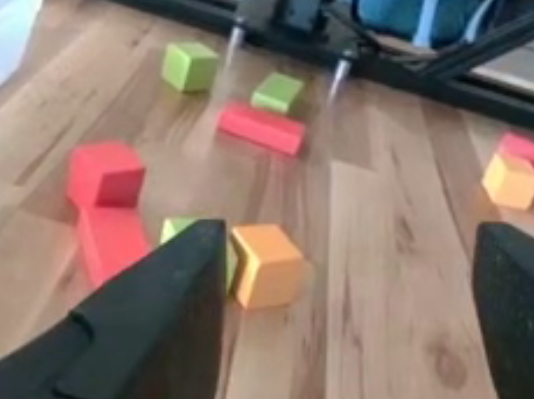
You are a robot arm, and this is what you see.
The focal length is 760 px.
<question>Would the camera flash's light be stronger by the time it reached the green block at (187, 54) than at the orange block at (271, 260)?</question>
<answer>No.</answer>
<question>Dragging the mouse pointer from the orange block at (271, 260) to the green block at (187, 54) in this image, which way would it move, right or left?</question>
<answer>Left.</answer>
